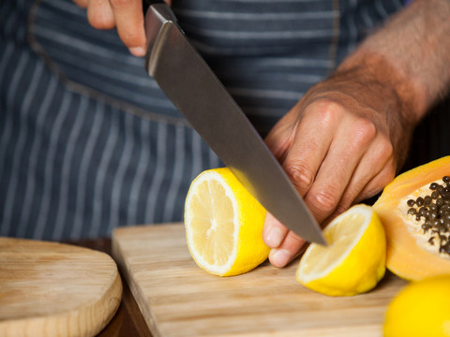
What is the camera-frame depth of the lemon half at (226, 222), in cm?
57.8
